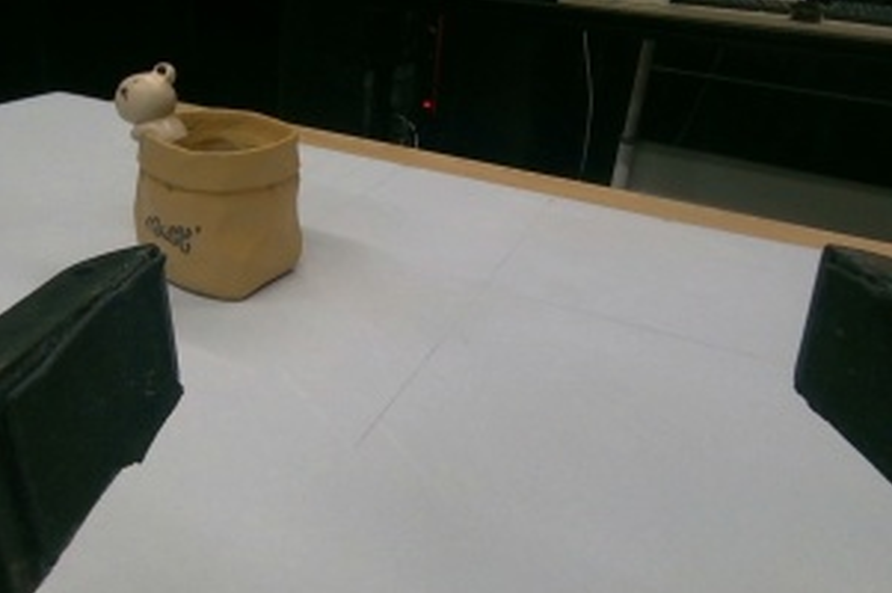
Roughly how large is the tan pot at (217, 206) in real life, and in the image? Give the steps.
Actual size ≈ 7.9 cm
Edge pixels: (134, 201), (294, 201)
Size in pixels = 294 − 134 = 160 px
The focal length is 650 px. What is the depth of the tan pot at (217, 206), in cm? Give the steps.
Distance from the camera = focal length × actual size ÷ size in pixels = 650 × 7.9 ÷ 160 = 32.1 cm
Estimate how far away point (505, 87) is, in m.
1.747
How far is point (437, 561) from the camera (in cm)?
19.6
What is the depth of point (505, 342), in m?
0.304
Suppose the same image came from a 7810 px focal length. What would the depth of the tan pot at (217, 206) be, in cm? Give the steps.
Distance from the camera = focal length × actual size ÷ size in pixels = 7810 × 7.9 ÷ 160 = 385.6 cm
